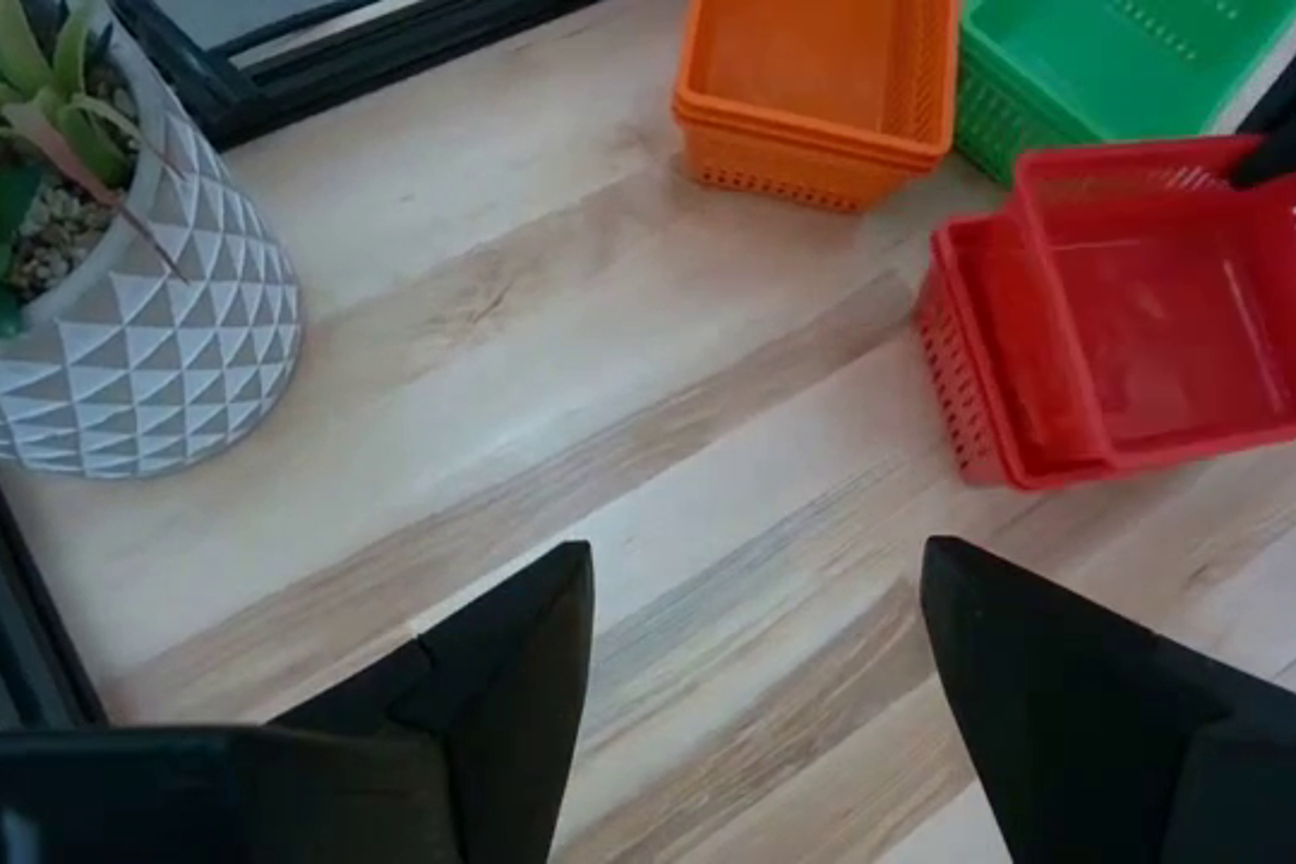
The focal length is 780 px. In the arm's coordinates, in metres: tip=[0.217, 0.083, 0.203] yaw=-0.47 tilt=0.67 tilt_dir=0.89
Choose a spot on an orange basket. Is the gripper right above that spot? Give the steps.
Orange basket: at (814, 87)
Going straight down, the gripper lands at: (625, 644)
Error right in the image ~ 0.086 m
Error up in the image ~ 0.267 m
Image right, in the arm's axes = (cos(yaw), sin(yaw)) = (cos(-0.47), sin(-0.47)) = (0.892, -0.453)
Image up, in the arm's axes = (-sin(yaw), cos(yaw)) = (0.453, 0.892)
Move = error right * image right + error up * image up = 0.086 * (0.892, -0.453) + 0.267 * (0.453, 0.892) = (0.198, 0.199) m
Target = tip + move = (0.217, 0.083) + (0.198, 0.199) = (0.415, 0.282) m
Length of the move = sqrt(0.198**2 + 0.199**2) = 0.281 m
Lined up (within 0.02 m)? 0.281 >= 0.02, so no
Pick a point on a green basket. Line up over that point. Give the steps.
Green basket: at (1088, 70)
Going straight down, the gripper lands at: (625, 644)
Error right in the image ~ 0.245 m
Error up in the image ~ 0.305 m
Image right, in the arm's axes = (cos(yaw), sin(yaw)) = (cos(-0.47), sin(-0.47)) = (0.892, -0.453)
Image up, in the arm's axes = (-sin(yaw), cos(yaw)) = (0.453, 0.892)
Move = error right * image right + error up * image up = 0.245 * (0.892, -0.453) + 0.305 * (0.453, 0.892) = (0.357, 0.161) m
Target = tip + move = (0.217, 0.083) + (0.357, 0.161) = (0.574, 0.244) m
Length of the move = sqrt(0.357**2 + 0.161**2) = 0.392 m
Lined up already (within 0.02 m)? 0.392 >= 0.02, so no
